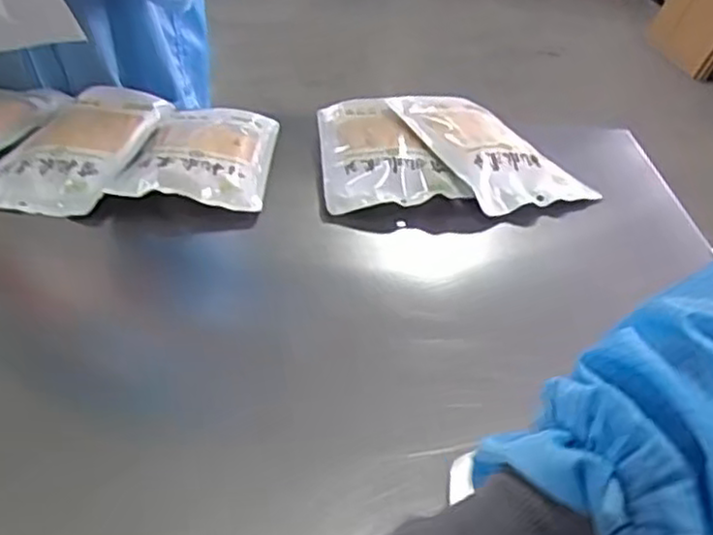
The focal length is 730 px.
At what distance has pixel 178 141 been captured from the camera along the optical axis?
83.9cm

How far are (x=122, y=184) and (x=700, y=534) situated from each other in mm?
643

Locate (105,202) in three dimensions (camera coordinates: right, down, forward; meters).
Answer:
(-0.258, -0.067, 0.745)

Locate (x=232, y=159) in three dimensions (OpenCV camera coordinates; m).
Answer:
(-0.143, -0.124, 0.836)

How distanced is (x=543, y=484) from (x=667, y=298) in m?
0.116

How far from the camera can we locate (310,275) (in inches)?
50.28

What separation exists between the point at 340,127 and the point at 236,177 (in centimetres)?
17.7

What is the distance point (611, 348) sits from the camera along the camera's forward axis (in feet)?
0.979

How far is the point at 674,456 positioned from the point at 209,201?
0.580 meters

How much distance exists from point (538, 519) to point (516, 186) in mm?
576

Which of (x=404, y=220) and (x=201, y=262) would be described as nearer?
(x=404, y=220)

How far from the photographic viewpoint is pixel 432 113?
906 millimetres

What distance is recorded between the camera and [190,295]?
1214 millimetres

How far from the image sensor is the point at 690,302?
321 mm

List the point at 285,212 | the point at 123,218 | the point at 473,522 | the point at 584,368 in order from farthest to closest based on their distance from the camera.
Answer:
the point at 285,212 → the point at 123,218 → the point at 584,368 → the point at 473,522

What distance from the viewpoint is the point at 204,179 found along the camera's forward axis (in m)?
0.784

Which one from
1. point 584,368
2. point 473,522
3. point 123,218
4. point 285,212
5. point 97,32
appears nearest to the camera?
point 473,522

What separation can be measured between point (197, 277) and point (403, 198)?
1.736 ft

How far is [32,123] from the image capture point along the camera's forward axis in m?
0.926

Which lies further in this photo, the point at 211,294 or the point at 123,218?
the point at 211,294

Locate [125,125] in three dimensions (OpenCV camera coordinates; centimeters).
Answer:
(-27.9, -17.2, 87.7)

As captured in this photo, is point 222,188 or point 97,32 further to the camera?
point 97,32

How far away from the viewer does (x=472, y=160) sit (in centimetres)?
83.0
